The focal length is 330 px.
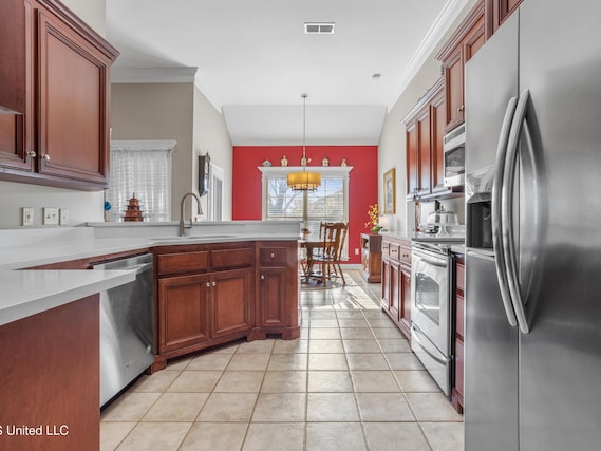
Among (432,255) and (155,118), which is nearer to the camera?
(432,255)

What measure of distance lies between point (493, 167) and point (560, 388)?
25.6 inches

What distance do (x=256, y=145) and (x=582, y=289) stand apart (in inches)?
289

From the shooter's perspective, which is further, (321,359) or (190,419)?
(321,359)

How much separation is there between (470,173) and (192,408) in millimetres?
1907

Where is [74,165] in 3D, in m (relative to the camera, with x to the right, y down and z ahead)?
(-1.44, -0.38, 2.19)

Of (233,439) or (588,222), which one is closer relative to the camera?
(588,222)

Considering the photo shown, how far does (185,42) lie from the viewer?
4.14 meters

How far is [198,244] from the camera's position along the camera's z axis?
2.59m

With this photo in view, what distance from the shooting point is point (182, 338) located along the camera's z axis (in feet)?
8.26

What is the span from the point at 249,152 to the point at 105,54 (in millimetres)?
5178

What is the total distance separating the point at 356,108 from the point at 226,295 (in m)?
5.14

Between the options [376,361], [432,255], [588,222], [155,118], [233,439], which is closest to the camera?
[588,222]

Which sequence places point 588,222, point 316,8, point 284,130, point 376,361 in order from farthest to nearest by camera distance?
1. point 284,130
2. point 316,8
3. point 376,361
4. point 588,222

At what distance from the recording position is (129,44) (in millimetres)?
4202

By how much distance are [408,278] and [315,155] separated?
5.24 meters

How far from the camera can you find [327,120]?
693 centimetres

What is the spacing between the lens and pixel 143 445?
1.63 meters

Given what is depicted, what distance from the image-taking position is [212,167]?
5939 mm

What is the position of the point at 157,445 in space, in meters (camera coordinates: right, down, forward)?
(-0.68, 1.05, 1.63)

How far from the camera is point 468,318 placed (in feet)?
4.25

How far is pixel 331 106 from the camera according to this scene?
260 inches

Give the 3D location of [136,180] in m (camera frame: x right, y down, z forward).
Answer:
(-2.39, -0.67, 4.99)
